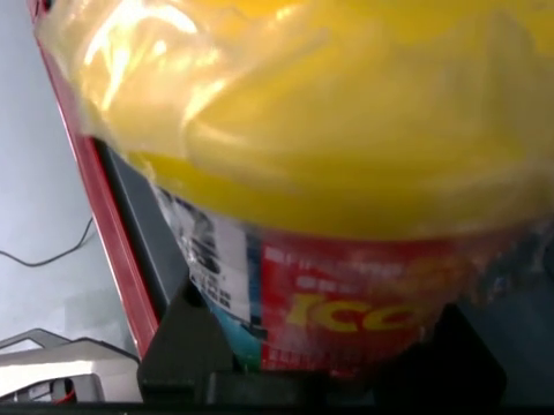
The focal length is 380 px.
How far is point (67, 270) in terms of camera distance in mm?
1120

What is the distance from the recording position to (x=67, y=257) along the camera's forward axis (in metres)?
1.135

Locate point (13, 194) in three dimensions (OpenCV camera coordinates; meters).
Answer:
(-0.858, -0.043, 1.192)

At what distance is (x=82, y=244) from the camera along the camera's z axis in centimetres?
116.0

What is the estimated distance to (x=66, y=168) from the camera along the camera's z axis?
126.6cm

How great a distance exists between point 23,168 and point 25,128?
0.559ft

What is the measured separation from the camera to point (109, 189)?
290 mm

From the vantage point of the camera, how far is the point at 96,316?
106.7cm

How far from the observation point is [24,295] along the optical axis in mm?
1069

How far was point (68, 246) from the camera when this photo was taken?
114.3 centimetres

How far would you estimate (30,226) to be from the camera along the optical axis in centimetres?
115.5

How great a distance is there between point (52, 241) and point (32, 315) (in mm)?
224

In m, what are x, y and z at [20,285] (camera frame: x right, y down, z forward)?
(-0.757, 0.230, 1.081)

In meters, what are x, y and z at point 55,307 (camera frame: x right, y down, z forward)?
(-0.640, 0.289, 1.067)

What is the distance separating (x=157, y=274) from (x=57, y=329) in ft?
3.245
